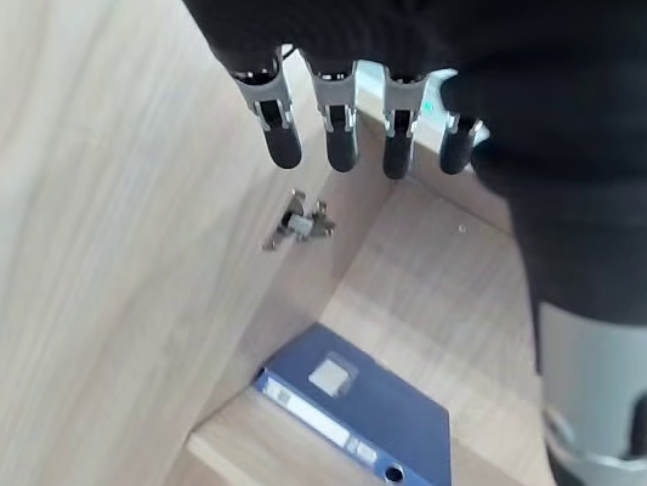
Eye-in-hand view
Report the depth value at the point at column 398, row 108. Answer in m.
0.171 meters

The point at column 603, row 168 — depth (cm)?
5.0 centimeters

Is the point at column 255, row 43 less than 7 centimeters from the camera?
no

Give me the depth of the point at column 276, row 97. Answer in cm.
14.5 centimeters

